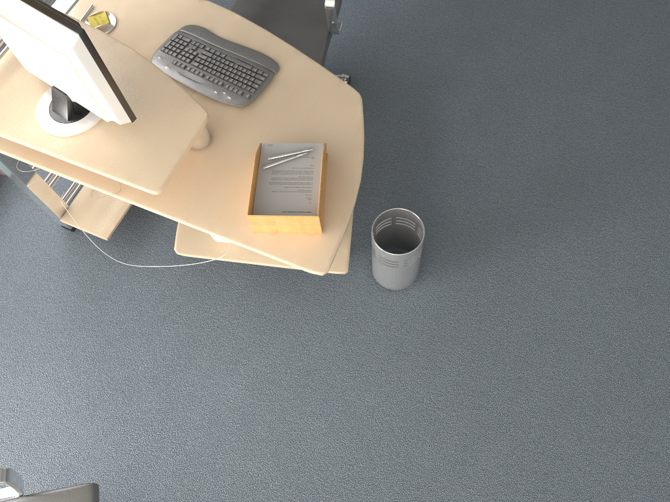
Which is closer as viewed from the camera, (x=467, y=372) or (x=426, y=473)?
(x=426, y=473)

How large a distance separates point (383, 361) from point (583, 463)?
0.85 m

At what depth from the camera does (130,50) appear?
2063 mm

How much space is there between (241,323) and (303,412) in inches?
18.7

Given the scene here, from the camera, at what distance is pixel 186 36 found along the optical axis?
7.43 ft

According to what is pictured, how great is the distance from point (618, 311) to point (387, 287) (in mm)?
979

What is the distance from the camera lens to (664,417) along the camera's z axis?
2260 millimetres

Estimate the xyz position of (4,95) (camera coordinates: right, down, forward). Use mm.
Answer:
(-1144, -541, 2010)

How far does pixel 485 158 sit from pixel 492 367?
1.03 metres

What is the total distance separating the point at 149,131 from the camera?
1900mm

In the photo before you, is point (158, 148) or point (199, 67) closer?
point (158, 148)

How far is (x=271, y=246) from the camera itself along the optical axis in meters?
1.87

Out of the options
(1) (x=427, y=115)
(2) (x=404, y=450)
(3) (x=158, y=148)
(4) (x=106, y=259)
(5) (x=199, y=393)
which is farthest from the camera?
(1) (x=427, y=115)

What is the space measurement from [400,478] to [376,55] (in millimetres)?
2139

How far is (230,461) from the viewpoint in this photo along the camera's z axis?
229 cm

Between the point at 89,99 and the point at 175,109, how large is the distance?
0.27 metres

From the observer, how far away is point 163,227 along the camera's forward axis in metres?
2.77

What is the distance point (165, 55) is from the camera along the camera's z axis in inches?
87.6

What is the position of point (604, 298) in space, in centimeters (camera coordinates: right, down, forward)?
(115, 20, 248)

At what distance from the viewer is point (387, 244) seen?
2589mm

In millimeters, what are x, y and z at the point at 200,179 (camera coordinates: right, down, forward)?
(-463, -246, 1996)

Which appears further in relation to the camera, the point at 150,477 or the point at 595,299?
the point at 595,299

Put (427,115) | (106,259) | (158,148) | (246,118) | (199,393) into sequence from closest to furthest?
(158,148)
(246,118)
(199,393)
(106,259)
(427,115)
